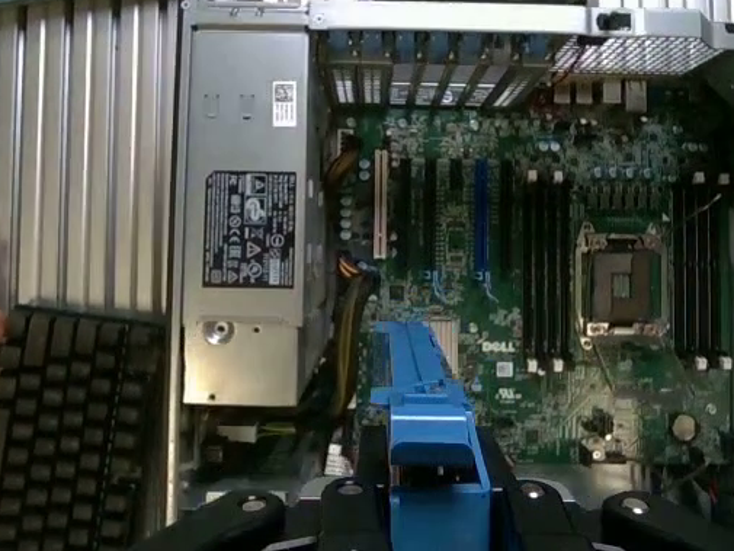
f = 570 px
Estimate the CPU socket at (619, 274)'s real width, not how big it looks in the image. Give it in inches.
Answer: About 2.9 inches, judging by the image.
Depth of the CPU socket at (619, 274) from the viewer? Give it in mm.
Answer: About 466 millimetres.
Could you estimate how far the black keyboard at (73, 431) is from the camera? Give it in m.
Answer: I'd say 0.440 metres.
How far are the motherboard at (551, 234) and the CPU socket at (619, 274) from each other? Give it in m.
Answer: Around 0.065 metres, point to point.
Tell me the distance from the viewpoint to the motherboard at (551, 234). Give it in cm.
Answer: Maybe 46.5 centimetres.
